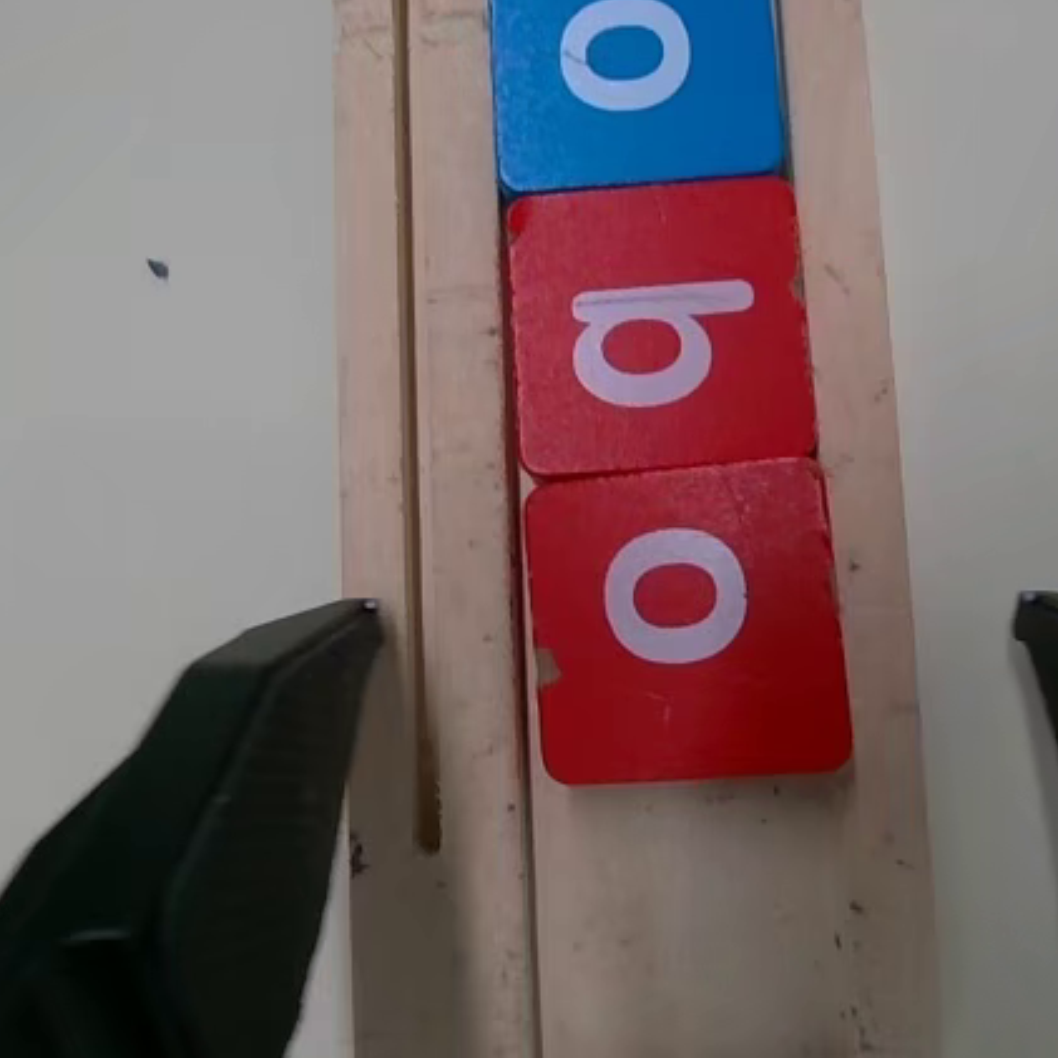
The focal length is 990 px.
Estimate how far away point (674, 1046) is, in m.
0.099
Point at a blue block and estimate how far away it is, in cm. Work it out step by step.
Position in the image: (667, 96)
Opposite edges: (494, 65), (775, 46)
Size in pixels = sqrt((775 - 494)**2 + (65 - 46)**2) = 282 px
Physical size ~ 2.9 cm
Distance = focal length * physical size / size in pixels = 990 * 2.9 / 282 = 10.2 cm
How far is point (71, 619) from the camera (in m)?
0.111
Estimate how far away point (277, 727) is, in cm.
7.4
